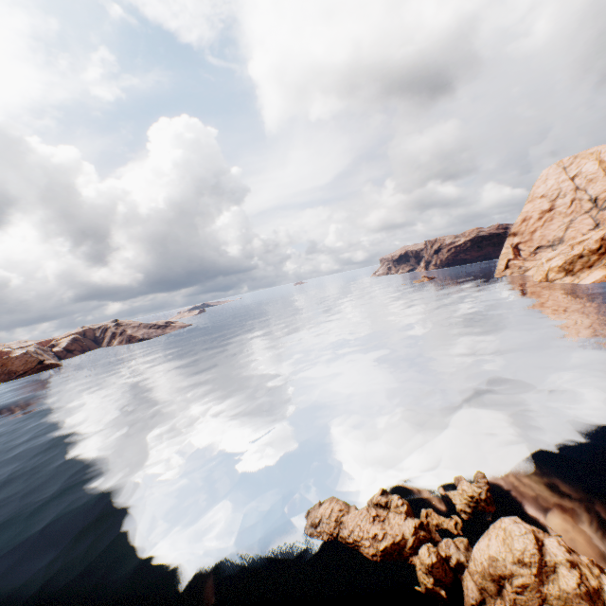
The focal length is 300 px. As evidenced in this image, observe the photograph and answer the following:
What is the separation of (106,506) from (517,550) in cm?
2401

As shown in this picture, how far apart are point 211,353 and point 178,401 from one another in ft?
87.9

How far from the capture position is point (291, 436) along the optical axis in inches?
968

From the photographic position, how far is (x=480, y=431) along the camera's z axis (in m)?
20.1

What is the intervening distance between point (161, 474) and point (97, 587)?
851cm

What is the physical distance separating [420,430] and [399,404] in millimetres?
4273

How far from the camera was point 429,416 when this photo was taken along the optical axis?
76.0 ft

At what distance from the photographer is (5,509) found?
23203 mm

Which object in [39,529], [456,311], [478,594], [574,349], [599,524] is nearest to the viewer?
[478,594]

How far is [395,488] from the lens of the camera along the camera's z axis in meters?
16.8

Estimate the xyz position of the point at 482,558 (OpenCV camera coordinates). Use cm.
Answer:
(637, 906, 1076)

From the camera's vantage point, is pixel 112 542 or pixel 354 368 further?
pixel 354 368

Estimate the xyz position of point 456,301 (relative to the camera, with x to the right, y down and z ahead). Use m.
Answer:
(32.09, -0.30, 63.19)

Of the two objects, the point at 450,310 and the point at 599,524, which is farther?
the point at 450,310

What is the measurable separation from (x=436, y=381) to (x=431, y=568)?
19327mm

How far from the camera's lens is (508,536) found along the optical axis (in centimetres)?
1044

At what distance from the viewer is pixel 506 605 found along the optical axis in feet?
32.2

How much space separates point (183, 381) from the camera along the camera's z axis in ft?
159

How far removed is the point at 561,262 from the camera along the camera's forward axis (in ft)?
196

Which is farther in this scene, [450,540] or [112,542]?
[112,542]

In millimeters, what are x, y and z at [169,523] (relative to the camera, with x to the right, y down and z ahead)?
(-7896, 13067, 17984)

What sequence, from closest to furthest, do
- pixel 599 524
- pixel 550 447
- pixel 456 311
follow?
pixel 599 524 → pixel 550 447 → pixel 456 311

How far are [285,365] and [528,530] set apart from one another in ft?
119
